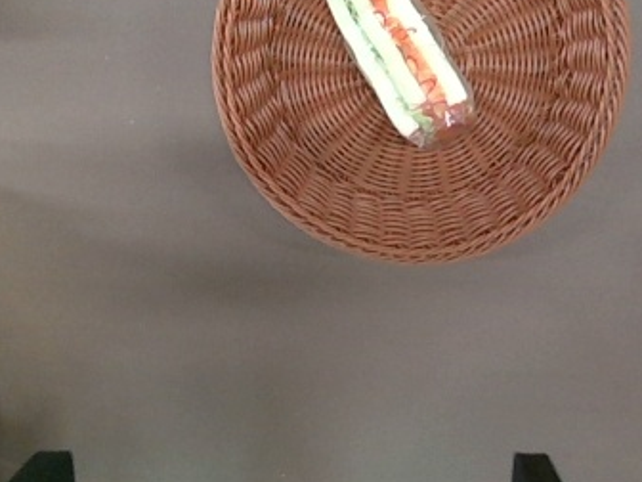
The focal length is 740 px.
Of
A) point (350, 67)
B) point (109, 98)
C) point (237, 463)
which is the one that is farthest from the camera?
point (237, 463)

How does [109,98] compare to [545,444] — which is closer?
[109,98]

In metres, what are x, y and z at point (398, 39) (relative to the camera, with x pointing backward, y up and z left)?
(-0.470, 0.129, -0.050)

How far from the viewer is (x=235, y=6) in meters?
0.510

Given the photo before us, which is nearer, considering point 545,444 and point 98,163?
point 98,163

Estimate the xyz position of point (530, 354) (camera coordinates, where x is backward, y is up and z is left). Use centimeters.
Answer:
(-64.7, -10.0, -18.5)

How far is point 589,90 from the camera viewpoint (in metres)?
0.523

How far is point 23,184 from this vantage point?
630 millimetres

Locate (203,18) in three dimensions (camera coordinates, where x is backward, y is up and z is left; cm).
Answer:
(-57.0, 17.1, 9.0)

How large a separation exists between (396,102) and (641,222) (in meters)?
0.265

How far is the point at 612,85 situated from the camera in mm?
506

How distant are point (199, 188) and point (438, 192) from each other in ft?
0.644

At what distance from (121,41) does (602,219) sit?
411mm

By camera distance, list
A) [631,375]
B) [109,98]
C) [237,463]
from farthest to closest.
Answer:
[237,463], [631,375], [109,98]

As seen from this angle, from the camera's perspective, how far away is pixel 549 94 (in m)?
0.554

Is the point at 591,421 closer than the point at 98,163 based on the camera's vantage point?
No

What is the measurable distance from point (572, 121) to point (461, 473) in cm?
34.9

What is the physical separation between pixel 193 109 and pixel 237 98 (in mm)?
69

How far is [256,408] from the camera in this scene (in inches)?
27.08

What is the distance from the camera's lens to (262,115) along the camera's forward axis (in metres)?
0.562

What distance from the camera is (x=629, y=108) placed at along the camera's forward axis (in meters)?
0.565

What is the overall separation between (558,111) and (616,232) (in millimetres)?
122

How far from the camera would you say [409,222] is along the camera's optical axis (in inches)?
22.89
